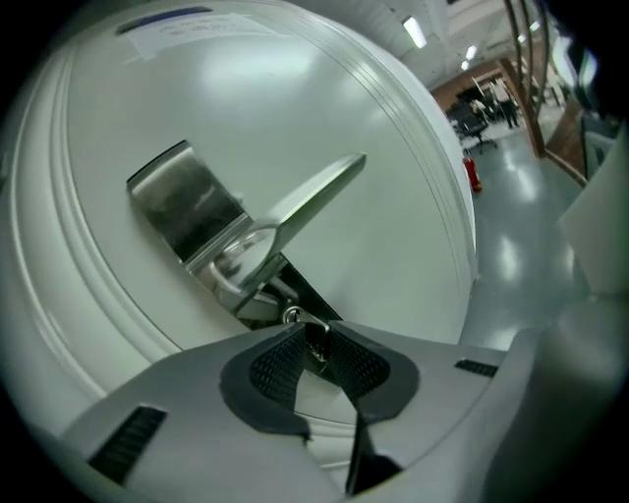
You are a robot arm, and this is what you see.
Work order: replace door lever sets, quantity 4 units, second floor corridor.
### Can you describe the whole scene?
A wide-angle view shows a grey gripper with black fingertips close to a shiny metal lever on a pale panel with grooved trim. To the right, a shiny grey floor stretches back under ceiling lights. In the distance there are an office chair, a person and a red object near the floor.

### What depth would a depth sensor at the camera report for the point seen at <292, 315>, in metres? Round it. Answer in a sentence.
It's roughly 0.13 m from the lens.

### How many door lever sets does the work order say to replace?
4 units

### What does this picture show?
A gripper with black textured fingertips is working at the metal handle and lock area of a pale door or cabinet panel, in a large indoor space.

